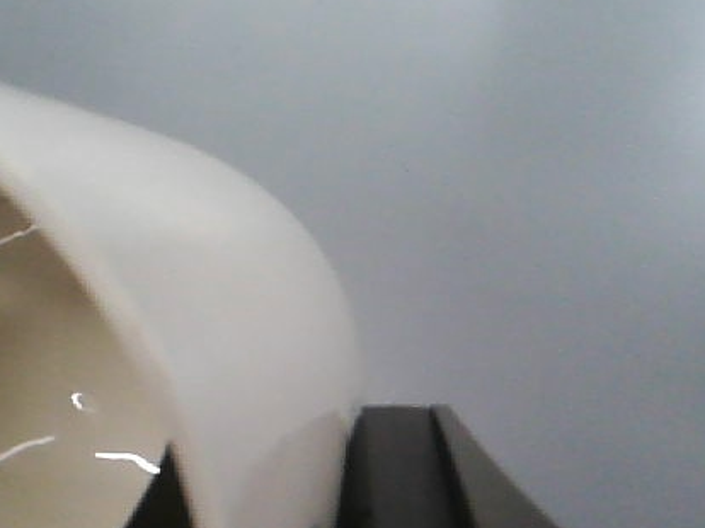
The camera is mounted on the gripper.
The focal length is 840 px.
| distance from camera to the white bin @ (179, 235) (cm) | 9.2 |
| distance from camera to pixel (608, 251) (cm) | 131.9 |
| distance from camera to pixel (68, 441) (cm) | 16.0 |
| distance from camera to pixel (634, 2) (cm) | 168.5 |
